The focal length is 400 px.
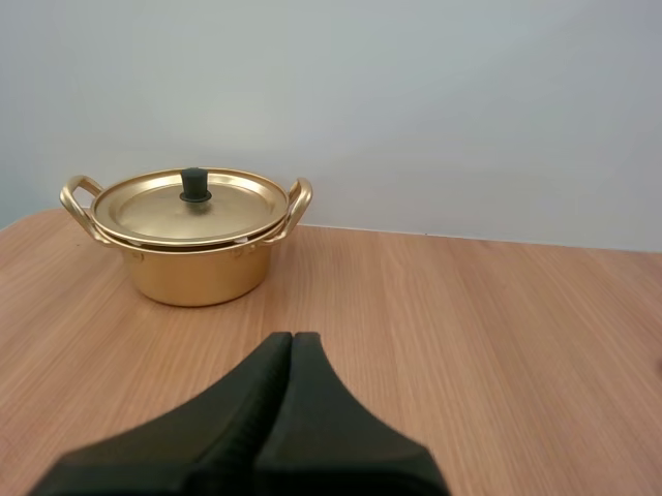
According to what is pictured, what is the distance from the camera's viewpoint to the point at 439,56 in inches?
15.88

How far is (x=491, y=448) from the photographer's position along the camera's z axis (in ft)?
0.836

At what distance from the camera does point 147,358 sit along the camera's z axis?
29.8 centimetres

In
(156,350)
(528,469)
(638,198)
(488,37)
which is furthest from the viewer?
(638,198)

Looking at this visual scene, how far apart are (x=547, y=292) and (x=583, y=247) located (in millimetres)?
144

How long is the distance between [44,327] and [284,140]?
0.286 m

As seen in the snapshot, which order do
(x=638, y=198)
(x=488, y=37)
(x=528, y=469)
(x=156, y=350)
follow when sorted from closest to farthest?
(x=528, y=469), (x=156, y=350), (x=488, y=37), (x=638, y=198)

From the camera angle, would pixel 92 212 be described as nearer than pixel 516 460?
No

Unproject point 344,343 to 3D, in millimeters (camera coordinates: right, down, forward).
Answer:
(5, 78, 327)

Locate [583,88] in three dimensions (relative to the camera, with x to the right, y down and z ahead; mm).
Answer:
(257, -167, 417)

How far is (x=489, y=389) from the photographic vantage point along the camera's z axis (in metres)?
0.298

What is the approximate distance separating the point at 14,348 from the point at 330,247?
293 millimetres

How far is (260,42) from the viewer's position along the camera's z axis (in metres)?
0.399

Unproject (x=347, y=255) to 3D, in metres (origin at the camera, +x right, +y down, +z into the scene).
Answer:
(0.010, 0.009, 0.447)

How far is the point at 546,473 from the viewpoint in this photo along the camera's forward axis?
24.3 cm

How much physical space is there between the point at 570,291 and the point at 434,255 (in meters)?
0.145

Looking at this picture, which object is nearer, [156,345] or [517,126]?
[156,345]

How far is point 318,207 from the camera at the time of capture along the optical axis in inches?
19.35

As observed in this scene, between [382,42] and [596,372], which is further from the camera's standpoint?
[382,42]

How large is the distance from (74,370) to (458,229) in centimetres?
41.8

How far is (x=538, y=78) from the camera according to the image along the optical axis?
41.2 cm

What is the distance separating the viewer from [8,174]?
474mm

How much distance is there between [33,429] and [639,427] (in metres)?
0.398
